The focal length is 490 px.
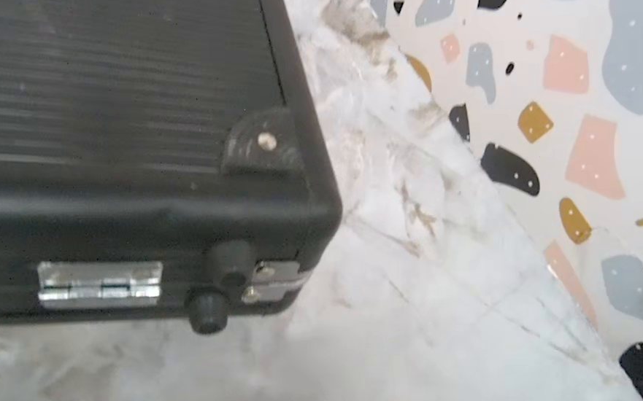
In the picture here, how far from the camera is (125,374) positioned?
0.507 feet

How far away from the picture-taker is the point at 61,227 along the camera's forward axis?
119mm

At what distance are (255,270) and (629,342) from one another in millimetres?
242

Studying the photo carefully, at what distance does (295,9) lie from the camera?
0.32m

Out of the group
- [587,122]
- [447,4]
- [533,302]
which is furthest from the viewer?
[447,4]

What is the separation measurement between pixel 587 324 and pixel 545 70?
0.476ft

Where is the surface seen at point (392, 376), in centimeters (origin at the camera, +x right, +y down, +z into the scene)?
(2.6, 6.3, 18.9)

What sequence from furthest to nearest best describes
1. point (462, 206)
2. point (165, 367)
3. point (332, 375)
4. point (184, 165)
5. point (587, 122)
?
point (587, 122) → point (462, 206) → point (332, 375) → point (165, 367) → point (184, 165)

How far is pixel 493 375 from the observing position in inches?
8.11

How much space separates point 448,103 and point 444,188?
130 mm

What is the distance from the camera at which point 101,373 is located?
15.2 cm

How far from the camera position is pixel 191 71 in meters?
0.16

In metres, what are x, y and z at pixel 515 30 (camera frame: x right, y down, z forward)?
(0.121, -0.099, 0.324)

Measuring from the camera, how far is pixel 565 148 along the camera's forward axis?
1.003 ft

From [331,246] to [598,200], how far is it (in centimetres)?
17.2

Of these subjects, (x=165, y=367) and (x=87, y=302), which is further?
(x=165, y=367)

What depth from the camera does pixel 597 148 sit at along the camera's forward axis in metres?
0.29

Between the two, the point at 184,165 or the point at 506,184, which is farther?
the point at 506,184

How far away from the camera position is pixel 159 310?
15.5cm

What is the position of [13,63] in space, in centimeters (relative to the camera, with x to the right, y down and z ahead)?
(-8.7, -3.6, 13.4)

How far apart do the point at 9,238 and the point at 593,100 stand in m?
0.29
